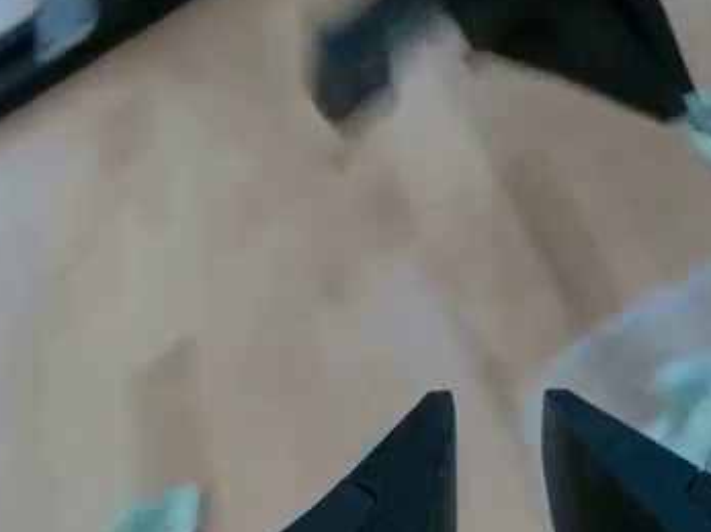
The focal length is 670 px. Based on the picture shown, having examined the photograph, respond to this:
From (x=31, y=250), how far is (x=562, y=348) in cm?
36.9

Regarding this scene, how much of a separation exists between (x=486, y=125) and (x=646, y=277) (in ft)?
0.409

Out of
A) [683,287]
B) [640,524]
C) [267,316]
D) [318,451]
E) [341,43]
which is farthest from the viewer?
[267,316]

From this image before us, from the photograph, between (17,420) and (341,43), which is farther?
(17,420)

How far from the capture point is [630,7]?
0.220 metres

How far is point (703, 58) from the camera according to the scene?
0.315 m

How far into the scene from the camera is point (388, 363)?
0.316 m

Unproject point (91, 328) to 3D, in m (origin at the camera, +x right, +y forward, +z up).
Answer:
(-0.157, 0.417, -0.038)

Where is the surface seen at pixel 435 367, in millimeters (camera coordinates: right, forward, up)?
(38, 304, -47)

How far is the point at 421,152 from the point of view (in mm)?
367

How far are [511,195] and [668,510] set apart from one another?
0.277 m

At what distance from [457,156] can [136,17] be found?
1.040ft

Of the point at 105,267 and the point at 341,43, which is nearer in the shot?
the point at 341,43

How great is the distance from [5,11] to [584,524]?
70.8cm

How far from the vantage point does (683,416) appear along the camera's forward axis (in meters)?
0.235

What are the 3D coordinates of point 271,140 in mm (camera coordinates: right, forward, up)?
(-50, 424, 78)

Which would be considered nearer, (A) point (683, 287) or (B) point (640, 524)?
(B) point (640, 524)

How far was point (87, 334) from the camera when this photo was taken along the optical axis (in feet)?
1.367

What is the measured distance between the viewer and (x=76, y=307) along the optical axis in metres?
0.431

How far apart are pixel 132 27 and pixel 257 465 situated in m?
0.378

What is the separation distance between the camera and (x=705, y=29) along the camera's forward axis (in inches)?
12.69

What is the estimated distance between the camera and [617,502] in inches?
2.71

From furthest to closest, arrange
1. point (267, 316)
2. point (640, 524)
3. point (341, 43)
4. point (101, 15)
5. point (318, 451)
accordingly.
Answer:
point (101, 15) → point (267, 316) → point (318, 451) → point (341, 43) → point (640, 524)
